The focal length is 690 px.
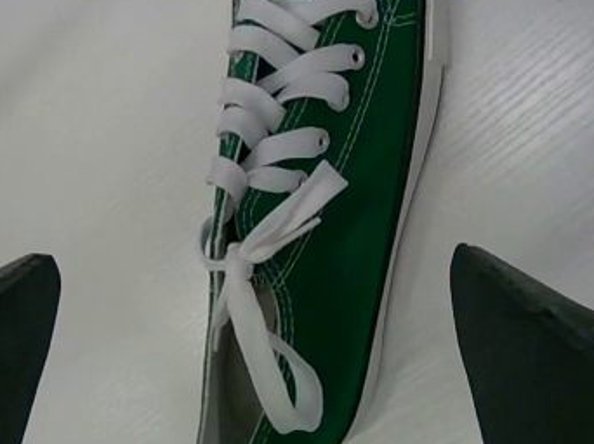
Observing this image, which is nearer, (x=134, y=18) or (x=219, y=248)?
(x=219, y=248)

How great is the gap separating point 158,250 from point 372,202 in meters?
0.122

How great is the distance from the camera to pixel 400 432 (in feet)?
0.995

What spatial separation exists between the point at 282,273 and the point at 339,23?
0.096 metres

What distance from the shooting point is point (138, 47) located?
0.338m

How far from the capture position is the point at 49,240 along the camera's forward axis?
35.9 centimetres

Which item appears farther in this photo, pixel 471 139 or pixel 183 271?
pixel 183 271

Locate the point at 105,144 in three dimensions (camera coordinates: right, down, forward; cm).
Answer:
(-9.8, -4.0, 34.6)

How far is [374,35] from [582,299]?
0.133 meters

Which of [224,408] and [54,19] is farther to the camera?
[54,19]

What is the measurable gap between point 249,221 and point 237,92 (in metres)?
0.047

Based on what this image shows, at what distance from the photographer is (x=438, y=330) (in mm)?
296

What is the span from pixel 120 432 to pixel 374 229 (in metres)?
0.175

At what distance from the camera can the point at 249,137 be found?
0.795 ft

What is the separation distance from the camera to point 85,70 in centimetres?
34.8

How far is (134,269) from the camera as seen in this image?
0.343 m

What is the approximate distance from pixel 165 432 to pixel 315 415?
0.394 ft

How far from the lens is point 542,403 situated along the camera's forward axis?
0.102 meters

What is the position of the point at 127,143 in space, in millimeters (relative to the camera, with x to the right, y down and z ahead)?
(-85, -40, 341)

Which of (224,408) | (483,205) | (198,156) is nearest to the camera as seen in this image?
(224,408)

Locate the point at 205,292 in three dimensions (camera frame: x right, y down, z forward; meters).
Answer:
(-0.044, 0.033, 0.330)

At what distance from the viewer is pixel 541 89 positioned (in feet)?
0.915

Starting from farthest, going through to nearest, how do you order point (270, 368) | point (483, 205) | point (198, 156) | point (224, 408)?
point (198, 156) > point (483, 205) > point (224, 408) > point (270, 368)
